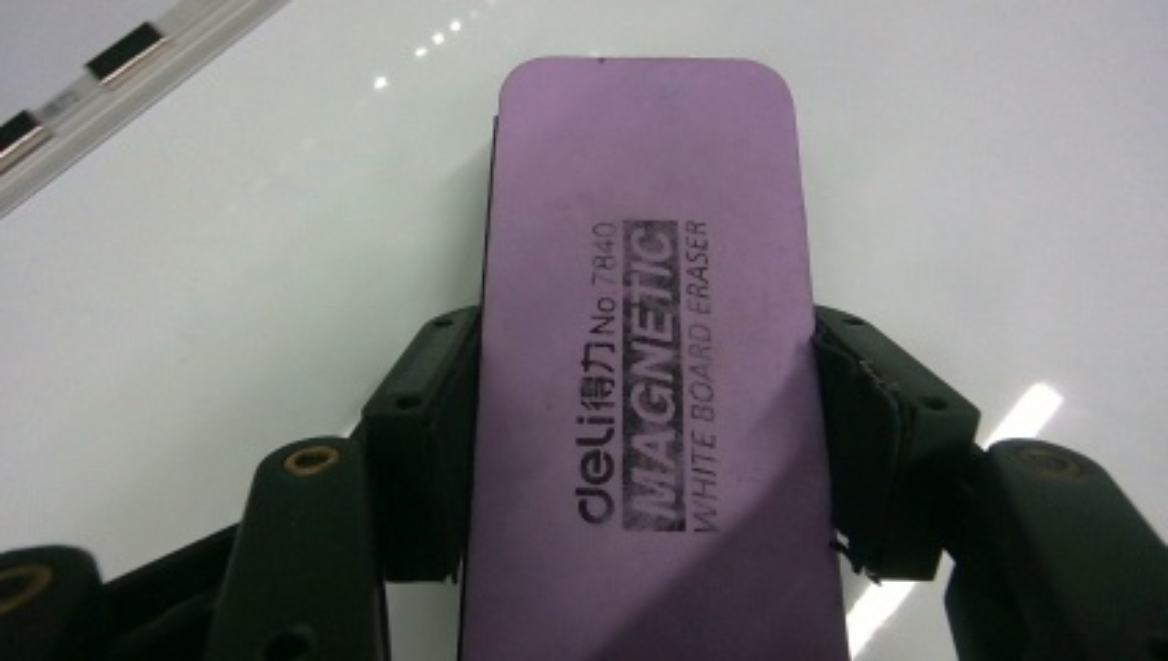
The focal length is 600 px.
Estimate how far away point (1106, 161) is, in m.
0.129
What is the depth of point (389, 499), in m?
0.069
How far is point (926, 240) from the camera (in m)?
0.125
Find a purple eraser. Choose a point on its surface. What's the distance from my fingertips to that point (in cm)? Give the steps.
Where the fingertips would meet: at (635, 370), depth: about 11.4 cm
Purple eraser: at (651, 508), depth: about 7.7 cm
Ahead = object depth - fingertip depth = 7.7 - 11.4 = -3.7 cm
Right of the fingertips: about -0.1 cm
Down from the fingertips: about 1.5 cm
Distance = sqrt(ahead^2 + right^2 + down^2) = sqrt((-3.7)^2 + (-0.1)^2 + 1.5^2) = 4.0 cm
